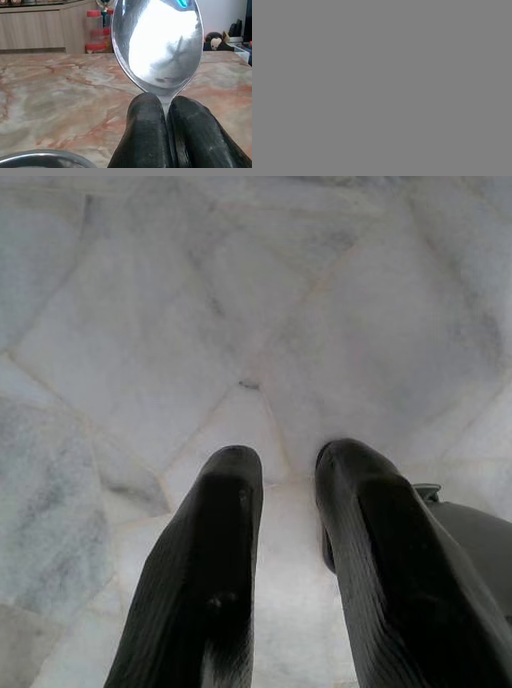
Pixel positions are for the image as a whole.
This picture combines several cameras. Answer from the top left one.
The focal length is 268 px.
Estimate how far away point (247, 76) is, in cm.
63.5
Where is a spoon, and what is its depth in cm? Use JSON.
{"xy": [157, 30], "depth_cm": 12.0}
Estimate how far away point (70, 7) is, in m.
1.062
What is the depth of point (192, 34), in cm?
12.3
